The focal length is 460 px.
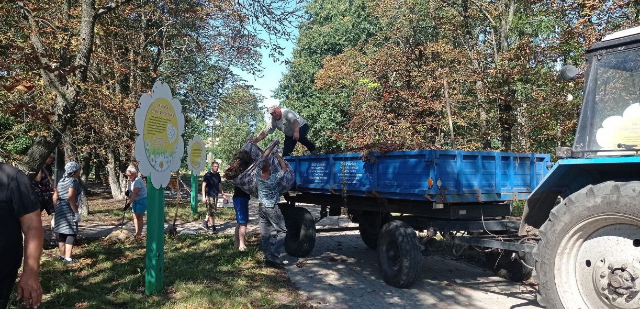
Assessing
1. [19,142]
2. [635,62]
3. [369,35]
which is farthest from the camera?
[369,35]

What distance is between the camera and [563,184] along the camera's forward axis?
4457 millimetres

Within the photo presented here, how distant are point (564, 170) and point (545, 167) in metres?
2.34

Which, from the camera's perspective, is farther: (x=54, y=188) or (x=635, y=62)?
(x=54, y=188)

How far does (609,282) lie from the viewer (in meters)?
3.55

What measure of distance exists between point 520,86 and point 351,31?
15463 millimetres

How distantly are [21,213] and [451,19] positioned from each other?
15.0 m

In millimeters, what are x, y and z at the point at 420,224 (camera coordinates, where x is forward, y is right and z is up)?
(6066, 1331, -927)

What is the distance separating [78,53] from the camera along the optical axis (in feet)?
24.8

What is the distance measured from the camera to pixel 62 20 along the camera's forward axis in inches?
383

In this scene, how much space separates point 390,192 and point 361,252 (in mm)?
2863

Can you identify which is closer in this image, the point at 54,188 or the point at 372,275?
the point at 372,275

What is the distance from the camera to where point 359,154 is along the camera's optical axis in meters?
6.58

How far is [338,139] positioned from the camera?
1252 centimetres

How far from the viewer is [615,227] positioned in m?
3.62

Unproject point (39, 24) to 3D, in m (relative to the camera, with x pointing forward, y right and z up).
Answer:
(8.83, -5.38, 2.48)

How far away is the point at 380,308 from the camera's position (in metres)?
5.20

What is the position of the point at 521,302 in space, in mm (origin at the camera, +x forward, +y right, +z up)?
(5301, 2326, -1708)

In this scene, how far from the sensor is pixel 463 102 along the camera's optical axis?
1413 cm

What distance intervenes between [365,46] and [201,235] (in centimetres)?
1411

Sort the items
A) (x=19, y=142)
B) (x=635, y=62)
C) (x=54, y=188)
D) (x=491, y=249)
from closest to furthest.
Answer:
(x=635, y=62), (x=491, y=249), (x=54, y=188), (x=19, y=142)

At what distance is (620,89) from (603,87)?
147mm
